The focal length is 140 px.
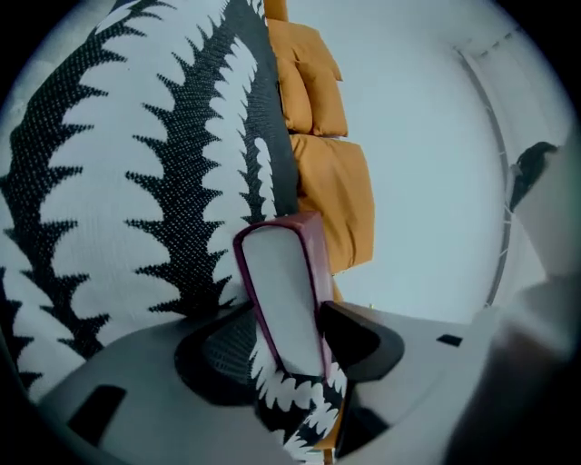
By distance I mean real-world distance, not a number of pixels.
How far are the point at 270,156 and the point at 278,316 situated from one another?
17.5 centimetres

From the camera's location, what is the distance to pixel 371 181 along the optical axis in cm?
63.2

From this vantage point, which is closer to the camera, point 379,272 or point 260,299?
point 260,299

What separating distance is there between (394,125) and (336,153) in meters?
0.54

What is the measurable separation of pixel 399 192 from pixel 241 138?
0.84m

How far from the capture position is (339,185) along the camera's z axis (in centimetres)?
45.0

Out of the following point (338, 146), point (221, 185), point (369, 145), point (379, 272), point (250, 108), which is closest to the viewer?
point (221, 185)

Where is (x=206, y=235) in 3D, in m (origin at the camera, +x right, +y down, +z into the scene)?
(-0.043, 0.001, 0.063)

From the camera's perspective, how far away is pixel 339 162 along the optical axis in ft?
1.50

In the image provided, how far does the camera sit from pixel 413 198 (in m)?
0.62

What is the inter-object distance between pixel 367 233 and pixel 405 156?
0.55 metres

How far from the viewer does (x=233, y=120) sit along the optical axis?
81mm

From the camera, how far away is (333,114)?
0.46m

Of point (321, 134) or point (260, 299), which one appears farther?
point (321, 134)

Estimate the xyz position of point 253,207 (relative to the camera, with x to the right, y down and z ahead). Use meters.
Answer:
(-0.033, -0.022, 0.113)

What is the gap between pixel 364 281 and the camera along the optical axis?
2.390ft

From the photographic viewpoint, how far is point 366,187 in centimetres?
50.9
